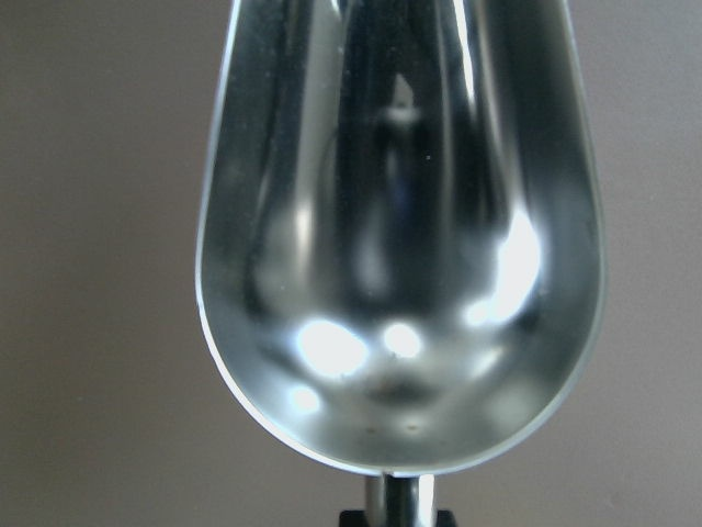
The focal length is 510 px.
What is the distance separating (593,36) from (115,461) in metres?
0.297

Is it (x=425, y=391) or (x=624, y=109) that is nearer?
(x=425, y=391)

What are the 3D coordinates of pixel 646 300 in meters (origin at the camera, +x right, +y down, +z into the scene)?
(0.147, 0.019, 0.253)

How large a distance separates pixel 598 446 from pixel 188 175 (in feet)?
0.809

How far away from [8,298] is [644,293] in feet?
0.982

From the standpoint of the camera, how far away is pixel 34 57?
0.676 feet

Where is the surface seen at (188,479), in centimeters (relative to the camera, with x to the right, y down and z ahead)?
(-8.1, 10.7, 25.0)

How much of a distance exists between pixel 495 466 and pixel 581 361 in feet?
0.542

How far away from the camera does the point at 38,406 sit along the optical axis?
9.30 inches

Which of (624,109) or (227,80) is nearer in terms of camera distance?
(227,80)

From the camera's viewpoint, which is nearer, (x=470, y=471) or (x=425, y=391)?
(x=425, y=391)

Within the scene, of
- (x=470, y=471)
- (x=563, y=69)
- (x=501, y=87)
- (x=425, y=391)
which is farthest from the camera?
(x=470, y=471)

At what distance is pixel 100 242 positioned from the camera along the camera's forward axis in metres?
0.223

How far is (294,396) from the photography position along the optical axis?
0.308 feet

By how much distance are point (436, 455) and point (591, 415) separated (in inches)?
8.33

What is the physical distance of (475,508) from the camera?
10.55 inches

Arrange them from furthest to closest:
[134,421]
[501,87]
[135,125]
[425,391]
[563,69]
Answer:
[134,421] → [135,125] → [563,69] → [501,87] → [425,391]

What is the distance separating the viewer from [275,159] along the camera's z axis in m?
0.111

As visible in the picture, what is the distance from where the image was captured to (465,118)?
4.45 inches

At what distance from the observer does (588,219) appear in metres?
0.137

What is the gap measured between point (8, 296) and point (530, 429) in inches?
8.92

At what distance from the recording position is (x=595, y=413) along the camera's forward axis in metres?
0.263

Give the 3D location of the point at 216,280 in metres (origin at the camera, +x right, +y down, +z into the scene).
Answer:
(-0.028, 0.004, 0.106)
